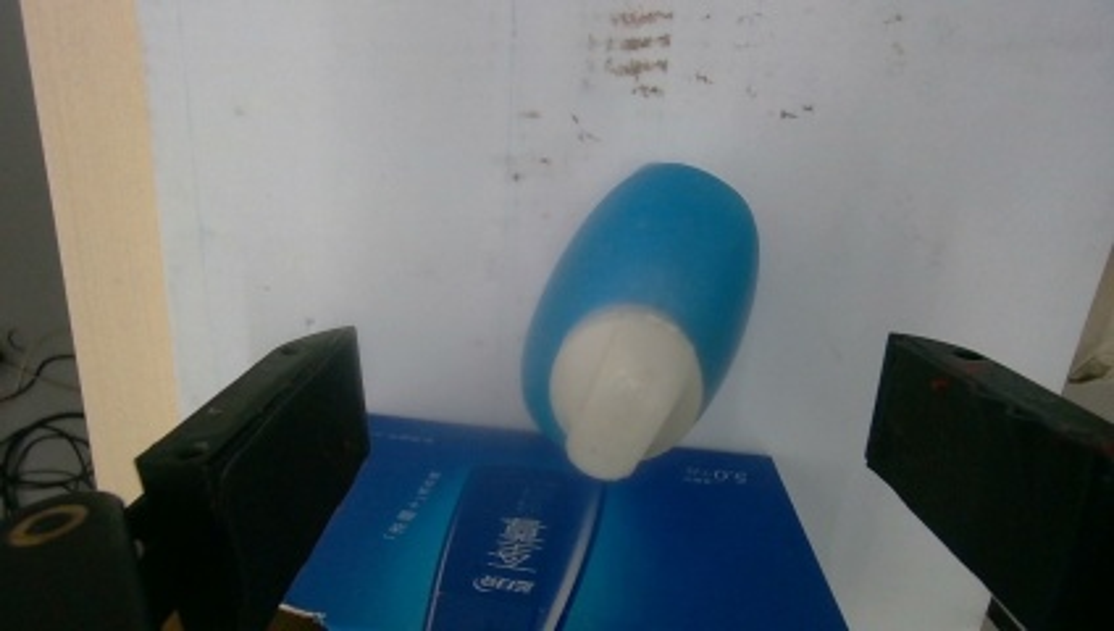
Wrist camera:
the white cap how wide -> 3.2cm
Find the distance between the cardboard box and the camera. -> 23.0cm
